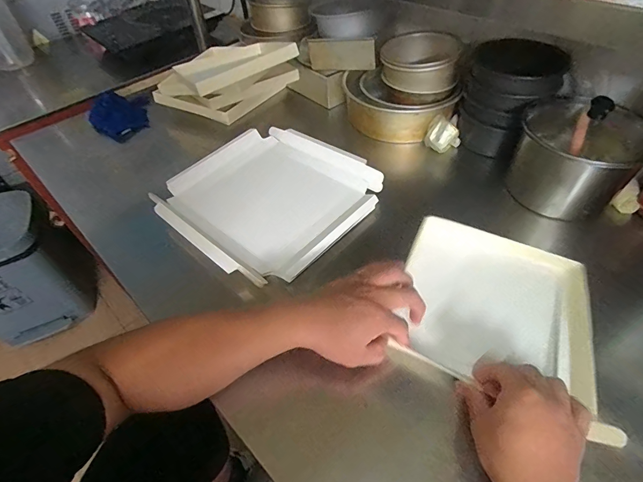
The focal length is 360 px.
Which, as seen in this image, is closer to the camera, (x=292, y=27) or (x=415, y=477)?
(x=415, y=477)

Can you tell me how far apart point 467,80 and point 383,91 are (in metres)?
0.184

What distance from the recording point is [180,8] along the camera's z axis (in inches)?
46.66

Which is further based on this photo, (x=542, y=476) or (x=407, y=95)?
(x=407, y=95)

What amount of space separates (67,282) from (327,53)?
114.9cm

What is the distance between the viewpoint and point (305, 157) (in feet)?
2.349

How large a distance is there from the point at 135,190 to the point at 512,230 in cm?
112.3

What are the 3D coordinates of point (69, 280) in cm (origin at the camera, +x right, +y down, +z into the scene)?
(-88.5, 13.9, 128.2)

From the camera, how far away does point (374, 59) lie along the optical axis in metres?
0.778

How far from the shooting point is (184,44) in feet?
3.432

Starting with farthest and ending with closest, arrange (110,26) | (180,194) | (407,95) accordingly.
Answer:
(110,26), (407,95), (180,194)

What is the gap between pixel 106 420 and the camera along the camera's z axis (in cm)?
38.2

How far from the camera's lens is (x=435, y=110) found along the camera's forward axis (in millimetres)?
707

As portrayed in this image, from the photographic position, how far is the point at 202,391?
0.419 meters

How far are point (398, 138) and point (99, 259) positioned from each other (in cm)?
114.2

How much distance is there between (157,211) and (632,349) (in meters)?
0.795

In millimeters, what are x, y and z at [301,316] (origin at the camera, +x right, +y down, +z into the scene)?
(-23, 85, 410)

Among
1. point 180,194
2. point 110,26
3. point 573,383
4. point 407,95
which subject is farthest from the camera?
point 110,26

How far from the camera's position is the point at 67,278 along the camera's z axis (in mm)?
1269

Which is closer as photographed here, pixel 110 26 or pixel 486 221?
pixel 486 221

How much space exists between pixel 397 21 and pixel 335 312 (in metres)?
0.688

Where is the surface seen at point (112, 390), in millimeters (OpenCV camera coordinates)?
(-223, 160, 390)

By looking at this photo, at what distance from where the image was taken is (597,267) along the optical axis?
63.8 centimetres
